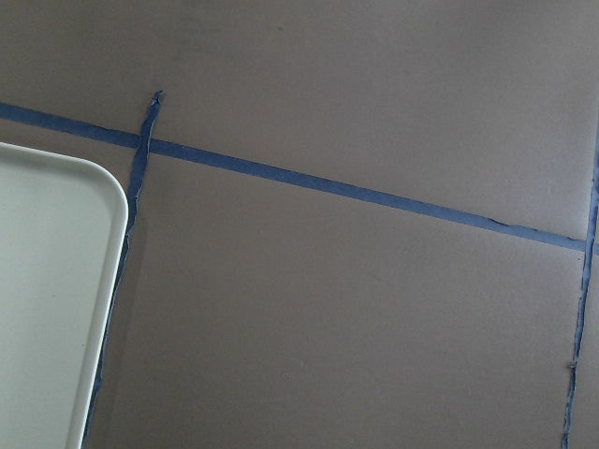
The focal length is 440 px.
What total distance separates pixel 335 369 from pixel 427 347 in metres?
0.080

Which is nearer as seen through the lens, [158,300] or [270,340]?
[158,300]

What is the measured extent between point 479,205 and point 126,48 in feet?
0.993

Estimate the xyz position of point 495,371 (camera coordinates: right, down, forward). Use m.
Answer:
(0.167, 0.124, 0.372)

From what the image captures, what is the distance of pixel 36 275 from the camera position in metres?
0.277

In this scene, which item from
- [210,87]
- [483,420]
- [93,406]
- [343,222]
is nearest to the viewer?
[93,406]

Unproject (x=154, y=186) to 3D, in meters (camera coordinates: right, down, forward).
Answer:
(-0.100, -0.028, 0.302)

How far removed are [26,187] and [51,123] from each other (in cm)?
4.5

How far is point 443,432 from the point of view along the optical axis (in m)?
0.355

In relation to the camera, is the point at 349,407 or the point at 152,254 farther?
the point at 349,407

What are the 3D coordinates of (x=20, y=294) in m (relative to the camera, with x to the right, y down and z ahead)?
(-0.177, 0.042, 0.274)

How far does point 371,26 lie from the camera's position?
353 mm

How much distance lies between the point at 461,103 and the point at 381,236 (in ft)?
0.452

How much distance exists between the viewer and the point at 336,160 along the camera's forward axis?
340 millimetres

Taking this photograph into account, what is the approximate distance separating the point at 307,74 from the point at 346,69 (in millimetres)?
33

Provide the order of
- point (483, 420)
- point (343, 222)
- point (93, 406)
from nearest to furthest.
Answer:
point (93, 406)
point (343, 222)
point (483, 420)

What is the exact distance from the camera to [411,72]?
361mm

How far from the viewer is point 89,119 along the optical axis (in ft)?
0.958

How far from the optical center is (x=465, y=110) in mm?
374

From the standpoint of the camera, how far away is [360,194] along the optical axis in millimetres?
344

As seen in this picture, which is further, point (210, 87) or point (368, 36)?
point (368, 36)

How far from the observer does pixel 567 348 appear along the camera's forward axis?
0.394m

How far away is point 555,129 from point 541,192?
2.42 inches
